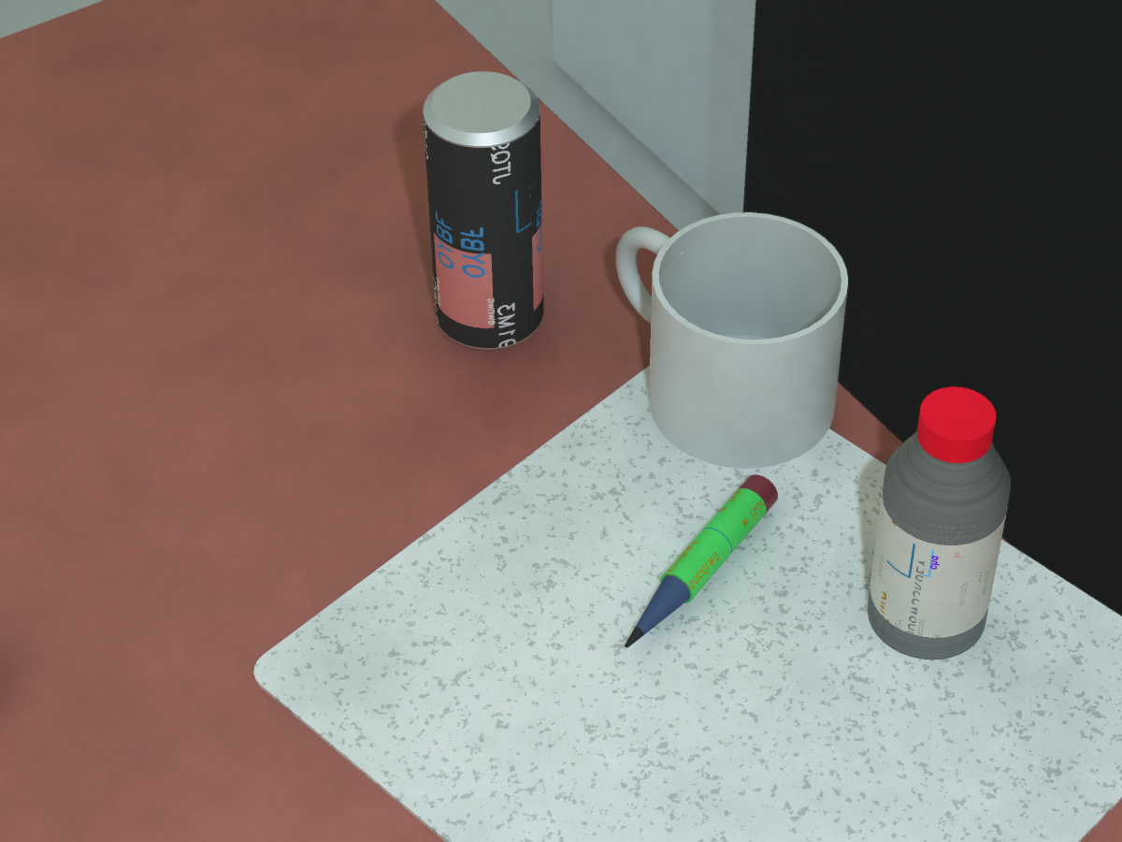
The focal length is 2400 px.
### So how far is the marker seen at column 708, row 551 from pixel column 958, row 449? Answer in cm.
14.4

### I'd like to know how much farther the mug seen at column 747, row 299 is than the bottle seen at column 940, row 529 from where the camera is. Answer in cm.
17.8

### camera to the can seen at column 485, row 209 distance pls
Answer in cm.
109.4

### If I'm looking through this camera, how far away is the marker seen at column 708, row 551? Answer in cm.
104.8

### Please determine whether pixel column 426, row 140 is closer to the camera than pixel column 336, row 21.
yes

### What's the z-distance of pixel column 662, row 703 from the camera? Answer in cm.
101.0

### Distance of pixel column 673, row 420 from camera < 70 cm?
no

